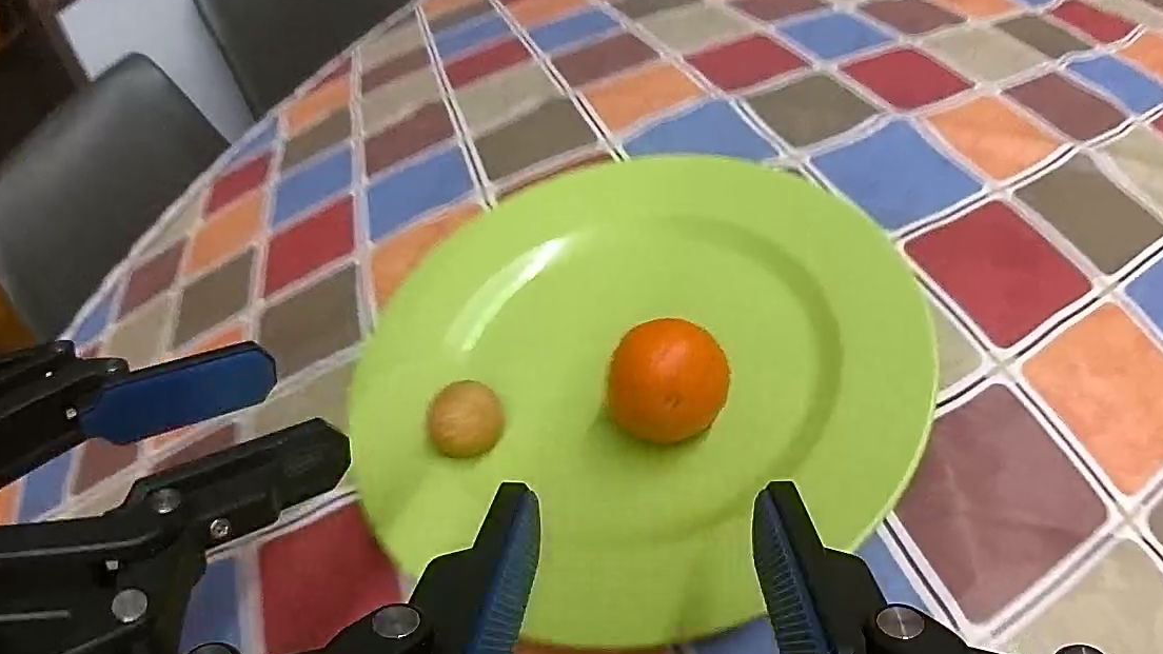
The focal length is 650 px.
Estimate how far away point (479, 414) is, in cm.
21.5
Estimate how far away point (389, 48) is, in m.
0.558
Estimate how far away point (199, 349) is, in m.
0.311
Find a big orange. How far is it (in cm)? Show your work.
Pixel: (668, 376)
Edge pixels: (639, 437), (696, 324)
Size in the image = sqrt((696 - 639)^2 + (437 - 324)^2) = 127 px
Actual size: about 4.1 cm
Depth = focal length * actual size / size in the image = 650 * 4.1 / 127 = 21.0 cm
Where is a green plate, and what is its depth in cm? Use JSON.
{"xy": [521, 304], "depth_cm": 27.3}
